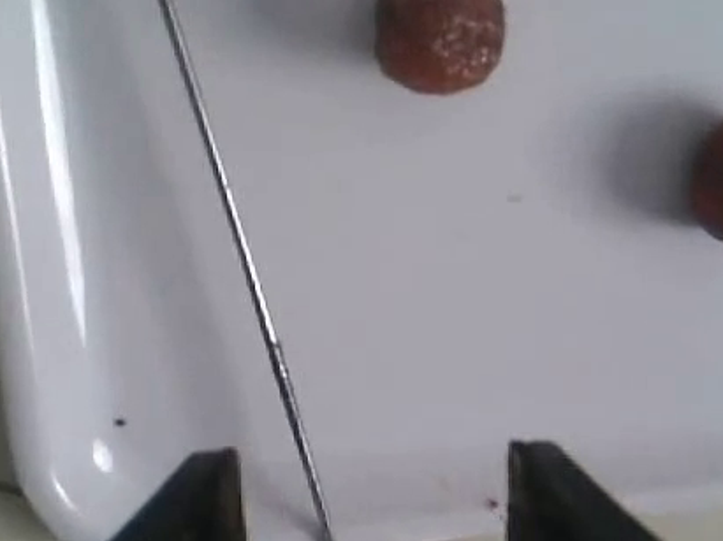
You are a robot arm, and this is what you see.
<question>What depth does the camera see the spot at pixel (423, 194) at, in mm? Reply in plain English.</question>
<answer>That's 171 millimeters.</answer>
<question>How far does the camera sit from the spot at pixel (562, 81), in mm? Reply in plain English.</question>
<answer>About 169 millimeters from the camera.</answer>
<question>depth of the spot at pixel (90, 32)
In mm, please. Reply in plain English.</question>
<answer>Depth: 149 millimeters.</answer>
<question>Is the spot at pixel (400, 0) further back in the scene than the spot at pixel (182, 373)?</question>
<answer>No</answer>
